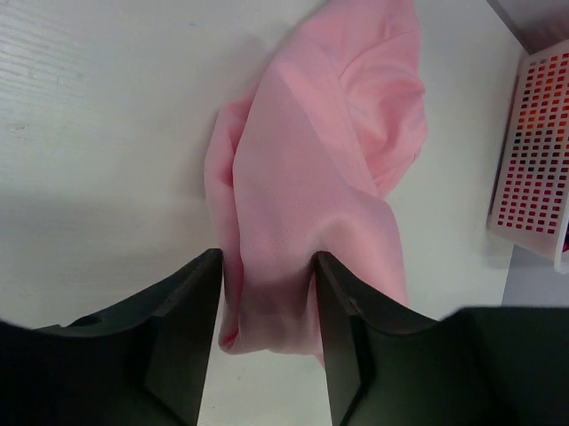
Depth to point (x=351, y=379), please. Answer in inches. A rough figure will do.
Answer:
Estimated at 3 inches.
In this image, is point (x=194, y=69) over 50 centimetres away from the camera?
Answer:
No.
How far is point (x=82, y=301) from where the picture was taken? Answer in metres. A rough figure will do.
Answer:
About 0.20 metres from the camera.
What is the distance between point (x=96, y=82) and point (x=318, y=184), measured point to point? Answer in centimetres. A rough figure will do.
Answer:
~13 centimetres
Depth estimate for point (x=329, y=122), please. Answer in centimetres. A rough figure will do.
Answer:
The camera is 23 centimetres from point (x=329, y=122).
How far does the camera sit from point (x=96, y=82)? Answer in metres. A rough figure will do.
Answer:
Somewhere near 0.18 metres.
